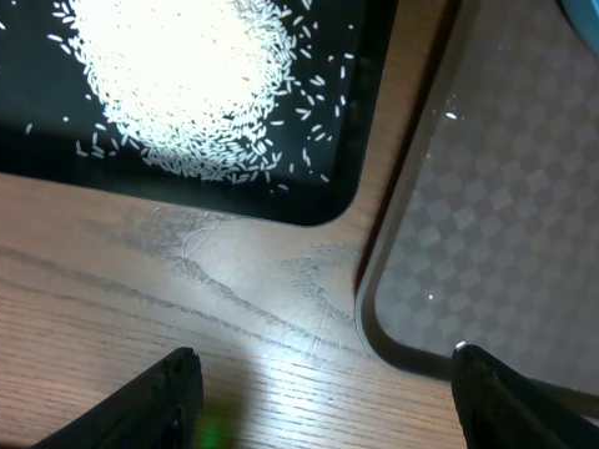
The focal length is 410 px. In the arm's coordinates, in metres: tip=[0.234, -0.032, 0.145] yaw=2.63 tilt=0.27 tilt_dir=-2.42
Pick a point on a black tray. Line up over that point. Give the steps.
Black tray: pixel (34, 91)
Going straight down, the gripper lands at: (298, 228)
Gap right in the image ≈ -0.143 m
Gap up in the image ≈ 0.078 m
Image right, in the arm's axes = (cos(yaw), sin(yaw)) = (cos(2.63), sin(2.63)) = (-0.872, 0.490)
Image up, in the arm's axes = (-sin(yaw), cos(yaw)) = (-0.490, -0.872)
Move = gap right × image right + gap up × image up = -0.143 × (-0.872, 0.490) + 0.078 × (-0.490, -0.872) = (0.086, -0.138) m
Goal = tip + move = (0.234, -0.032) + (0.086, -0.138) = (0.320, -0.170) m
Length of the move = √(0.086² + (-0.138)²) = 0.163 m
Lined up before moving (within 0.02 m)? 0.163 ≥ 0.02, so no
